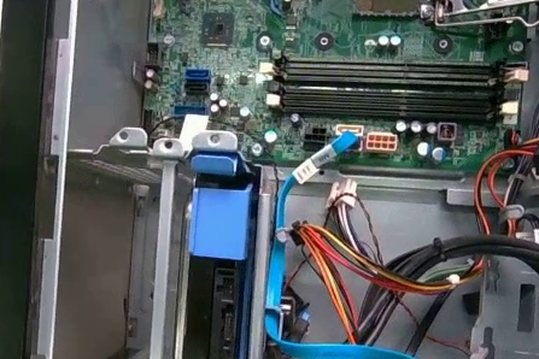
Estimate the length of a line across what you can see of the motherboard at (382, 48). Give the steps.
Real size: about 24.1 cm
Opposite edges: (150, 39), (525, 55)
Size in pixels = sqrt((525 - 150)^2 + (55 - 39)^2) = 375 px
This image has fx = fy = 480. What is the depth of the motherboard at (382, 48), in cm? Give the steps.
Distance from the camera = focal length * real size / size in pixels = 480 * 24.1 / 375 = 30.8 cm
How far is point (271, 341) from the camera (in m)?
0.235
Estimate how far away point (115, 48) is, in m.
0.281
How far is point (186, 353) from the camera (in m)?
0.186
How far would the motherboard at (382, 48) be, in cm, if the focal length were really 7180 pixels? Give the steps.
Distance from the camera = focal length * real size / size in pixels = 7180 * 24.1 / 375 = 461.4 cm
